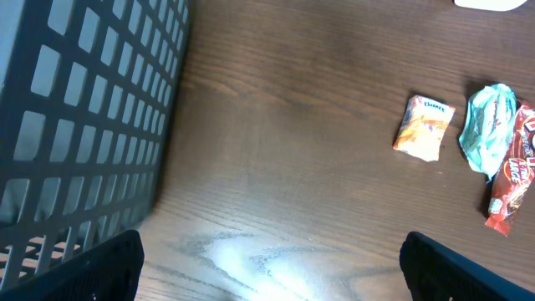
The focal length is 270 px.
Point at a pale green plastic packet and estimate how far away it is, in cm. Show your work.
Pixel: (486, 138)
Edge pixels: (477, 171), (499, 84)
Span in the image = √((499 - 477)² + (171 - 84)²) = 90 px
Real span ≈ 11.4 cm
Distance = focal length · real span / span in the image = 270 · 11.4 / 90 = 34.2 cm
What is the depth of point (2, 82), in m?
0.120
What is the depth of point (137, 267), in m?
0.099
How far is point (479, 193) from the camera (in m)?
0.360
